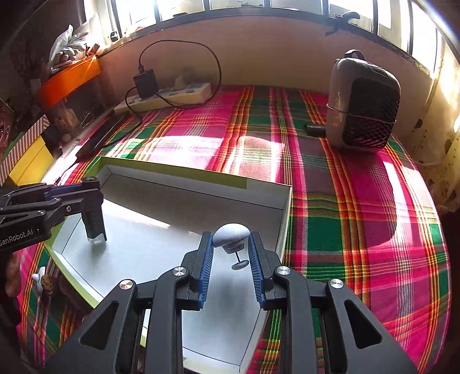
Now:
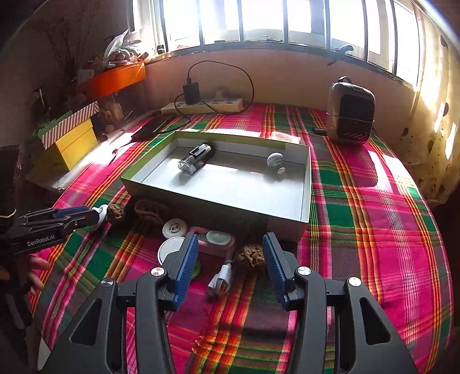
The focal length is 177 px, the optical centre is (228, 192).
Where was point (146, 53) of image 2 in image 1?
[96, 45]
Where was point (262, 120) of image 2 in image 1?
[231, 114]
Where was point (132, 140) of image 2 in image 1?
[76, 160]
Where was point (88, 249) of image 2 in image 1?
[43, 314]
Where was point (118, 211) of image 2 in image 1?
[48, 286]
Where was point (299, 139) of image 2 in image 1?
[282, 147]
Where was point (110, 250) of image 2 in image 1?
[55, 321]
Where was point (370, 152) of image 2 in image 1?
[386, 163]
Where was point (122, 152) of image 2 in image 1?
[65, 179]
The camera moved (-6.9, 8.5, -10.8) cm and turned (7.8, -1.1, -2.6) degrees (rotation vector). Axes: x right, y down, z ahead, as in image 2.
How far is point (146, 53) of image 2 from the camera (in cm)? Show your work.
In image 1: (96, 45)
Lens distortion: too large to triangulate
Estimated depth: about 43.3 cm
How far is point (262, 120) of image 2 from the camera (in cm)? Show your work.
In image 1: (231, 114)
Lens distortion: too large to triangulate
Estimated depth: about 41.9 cm
